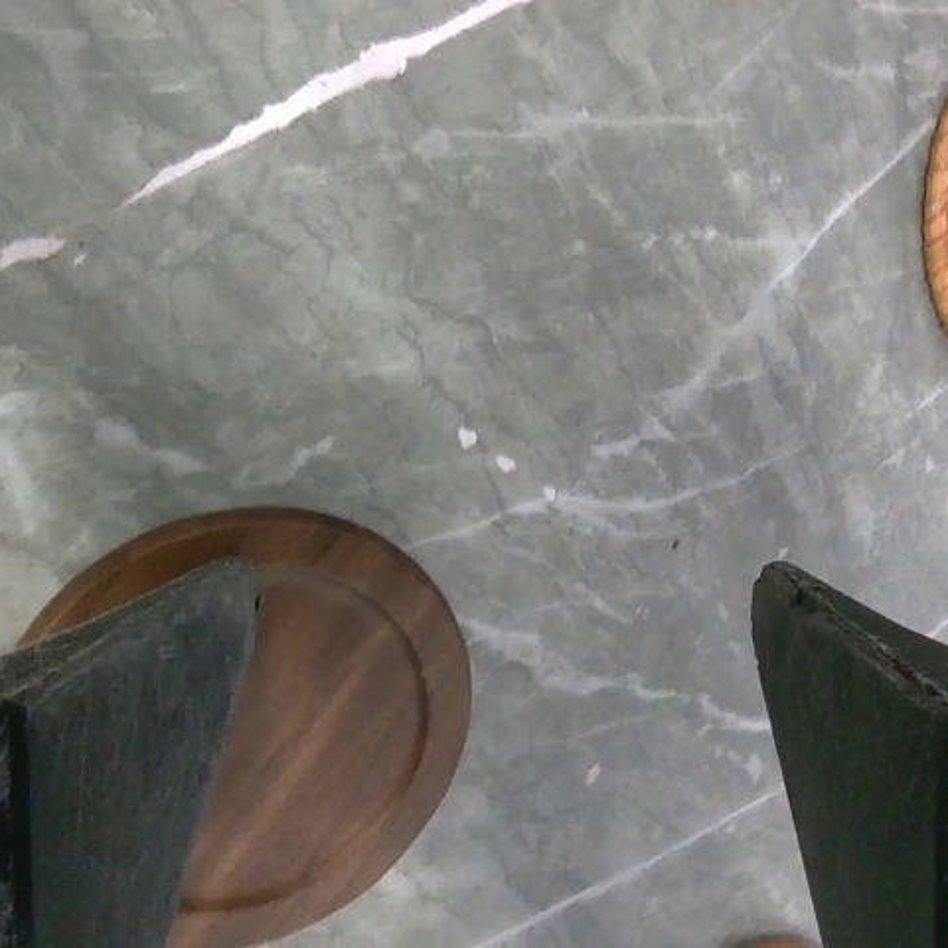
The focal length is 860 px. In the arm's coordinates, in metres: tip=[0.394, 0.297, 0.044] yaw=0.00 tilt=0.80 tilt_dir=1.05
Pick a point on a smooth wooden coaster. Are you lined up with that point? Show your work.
Smooth wooden coaster: pixel (348, 731)
Spot straight below the gripper: (435, 532)
Gap right in the picture: about -0.022 m
Gap up in the picture: about -0.038 m
Picture right, in the arm's axes = (cos(yaw), sin(yaw)) = (cos(0.00), sin(0.00)) = (1.000, 0.000)
Picture up, in the arm's axes = (-sin(yaw), cos(yaw)) = (0.000, 1.000)
Move = gap right * picture right + gap up * picture up = -0.022 * (1.000, 0.000) + (-0.038) * (0.000, 1.000) = (-0.022, -0.038) m
Target = tip + move = (0.394, 0.297) + (-0.022, -0.038) = (0.372, 0.259) m
Length of the move = sqrt((-0.022)^2 + (-0.038)^2) = 0.044 m
Lined up (within 0.02 m)? 0.044 >= 0.02, so no
